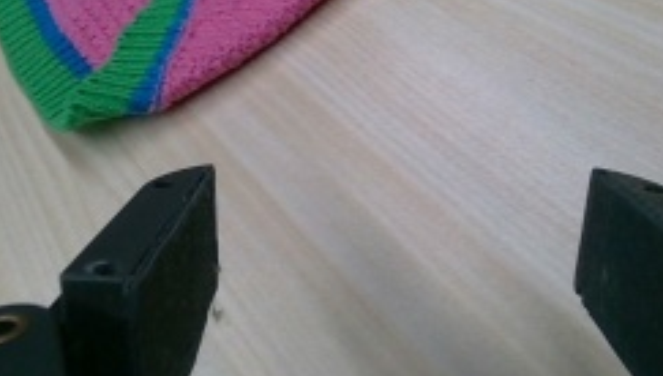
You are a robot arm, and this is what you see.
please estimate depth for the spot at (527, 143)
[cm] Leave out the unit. 14.1
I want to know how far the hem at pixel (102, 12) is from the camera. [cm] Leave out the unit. 21.8
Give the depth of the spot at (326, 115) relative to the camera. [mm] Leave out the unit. 165
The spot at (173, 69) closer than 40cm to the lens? Yes.
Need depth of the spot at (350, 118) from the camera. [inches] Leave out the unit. 6.4
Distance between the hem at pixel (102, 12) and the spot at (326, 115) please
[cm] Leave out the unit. 10.9
